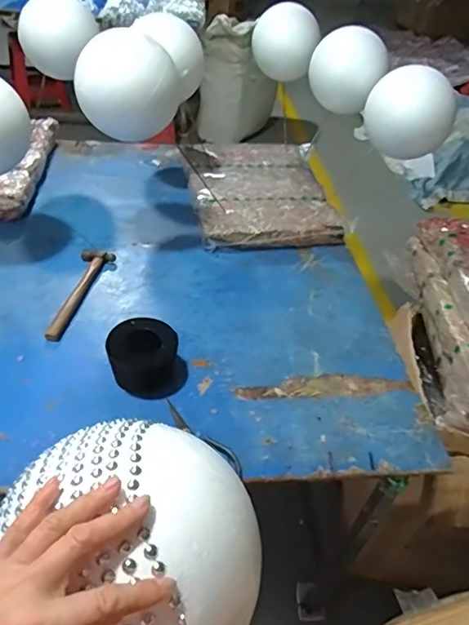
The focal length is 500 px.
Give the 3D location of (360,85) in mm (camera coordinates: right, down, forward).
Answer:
(308, -556, 1214)

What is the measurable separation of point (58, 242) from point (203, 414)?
601 millimetres

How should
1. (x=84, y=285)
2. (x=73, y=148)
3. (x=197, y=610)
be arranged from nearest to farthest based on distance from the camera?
(x=197, y=610), (x=84, y=285), (x=73, y=148)

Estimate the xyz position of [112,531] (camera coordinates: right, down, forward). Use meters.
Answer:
(-0.069, 0.123, 0.279)

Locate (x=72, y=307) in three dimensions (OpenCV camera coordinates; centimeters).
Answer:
(-32.5, -1.1, 99.6)

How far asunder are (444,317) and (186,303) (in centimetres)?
51.9

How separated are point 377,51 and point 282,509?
4.178 feet

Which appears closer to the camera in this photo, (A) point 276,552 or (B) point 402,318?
(B) point 402,318

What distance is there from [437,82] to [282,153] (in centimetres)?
56.7

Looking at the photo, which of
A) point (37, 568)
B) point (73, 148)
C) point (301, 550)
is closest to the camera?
point (37, 568)

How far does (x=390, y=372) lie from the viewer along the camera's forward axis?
0.936 metres

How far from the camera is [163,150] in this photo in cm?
161.8

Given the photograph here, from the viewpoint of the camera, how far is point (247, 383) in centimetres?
89.0

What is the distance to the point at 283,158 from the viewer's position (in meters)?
1.544

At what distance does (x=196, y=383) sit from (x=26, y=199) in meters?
0.724

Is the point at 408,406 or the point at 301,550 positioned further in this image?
the point at 301,550

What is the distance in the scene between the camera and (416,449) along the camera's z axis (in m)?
0.813

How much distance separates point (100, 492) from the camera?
0.298 m

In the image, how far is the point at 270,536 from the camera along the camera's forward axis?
58.33 inches

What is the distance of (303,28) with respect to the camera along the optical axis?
4.710 ft

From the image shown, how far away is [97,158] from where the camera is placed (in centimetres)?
158.7

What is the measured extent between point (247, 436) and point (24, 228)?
30.98 inches
